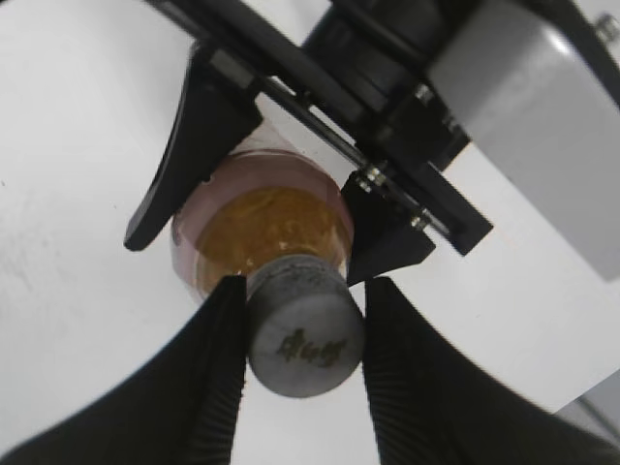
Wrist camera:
What distance is there between pixel (222, 71) and the cap at (303, 336)? Answer: approx. 8.3 cm
What distance is there between pixel (84, 111) and pixel (295, 155)? Answer: approx. 17.7 cm
What distance is there between pixel (19, 234) and pixel (7, 428)? Answer: approx. 14.4 cm
What distance is there between pixel (419, 431) and pixel (449, 202)? Answer: approx. 12.6 cm
Measure how much further back pixel (84, 111) is relative to pixel (222, 71). Answer: approx. 13.6 cm
